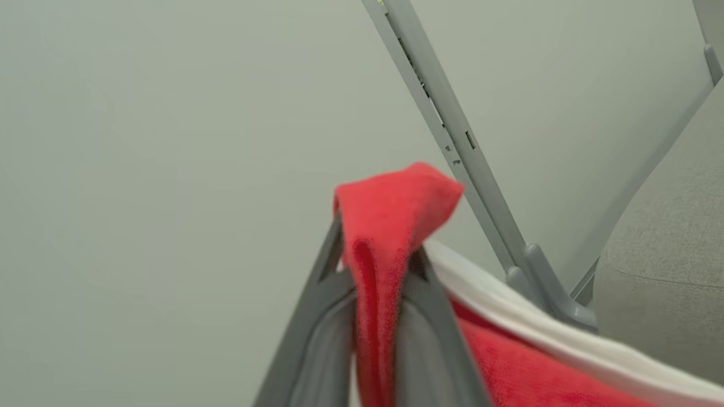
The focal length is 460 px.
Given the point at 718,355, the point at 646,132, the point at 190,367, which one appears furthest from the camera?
the point at 646,132

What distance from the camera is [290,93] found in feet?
2.20

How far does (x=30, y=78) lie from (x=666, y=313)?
77.3 centimetres

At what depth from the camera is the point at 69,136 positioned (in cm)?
51.8

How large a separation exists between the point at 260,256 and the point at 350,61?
1.084ft

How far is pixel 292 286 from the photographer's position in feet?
2.20

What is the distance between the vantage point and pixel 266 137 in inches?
25.61

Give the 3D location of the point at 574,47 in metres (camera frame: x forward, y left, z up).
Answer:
(0.964, -0.446, 0.329)

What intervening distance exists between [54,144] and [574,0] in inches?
38.61

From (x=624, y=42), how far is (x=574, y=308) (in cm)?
62.2

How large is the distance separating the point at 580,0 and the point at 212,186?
860mm

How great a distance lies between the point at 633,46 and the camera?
1064 millimetres

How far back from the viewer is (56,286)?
51.6 cm

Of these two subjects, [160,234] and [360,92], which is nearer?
[160,234]

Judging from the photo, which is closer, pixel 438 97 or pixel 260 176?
pixel 260 176

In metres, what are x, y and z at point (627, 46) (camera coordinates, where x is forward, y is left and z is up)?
(1.051, -0.610, 0.362)

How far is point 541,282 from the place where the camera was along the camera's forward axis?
2.995ft

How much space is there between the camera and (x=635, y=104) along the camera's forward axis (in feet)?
3.50

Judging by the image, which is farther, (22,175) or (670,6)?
(670,6)

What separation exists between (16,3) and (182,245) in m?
0.32

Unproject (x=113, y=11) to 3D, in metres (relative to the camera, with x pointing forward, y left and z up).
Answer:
(0.533, 0.290, 0.226)

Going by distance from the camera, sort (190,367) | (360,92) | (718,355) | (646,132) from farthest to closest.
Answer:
(646,132)
(360,92)
(190,367)
(718,355)

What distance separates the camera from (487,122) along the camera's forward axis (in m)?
0.85
